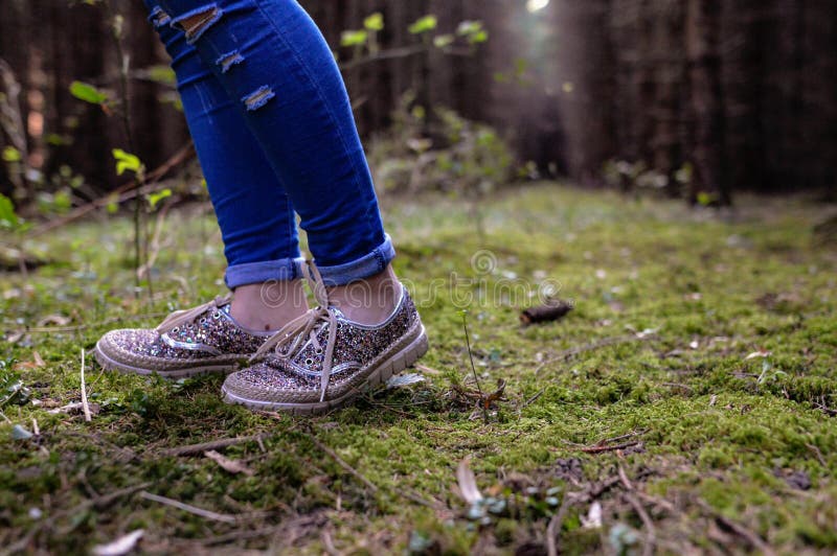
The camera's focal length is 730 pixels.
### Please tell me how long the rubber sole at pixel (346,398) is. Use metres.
0.233

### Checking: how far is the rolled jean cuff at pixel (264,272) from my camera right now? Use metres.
0.861

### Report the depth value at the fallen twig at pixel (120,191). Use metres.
1.359

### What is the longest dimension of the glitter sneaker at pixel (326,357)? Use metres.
0.232

